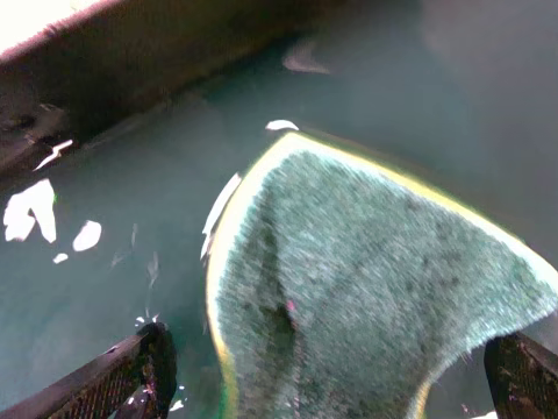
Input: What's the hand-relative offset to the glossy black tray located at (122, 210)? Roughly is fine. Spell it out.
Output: Two inches left / one inch up / zero inches forward
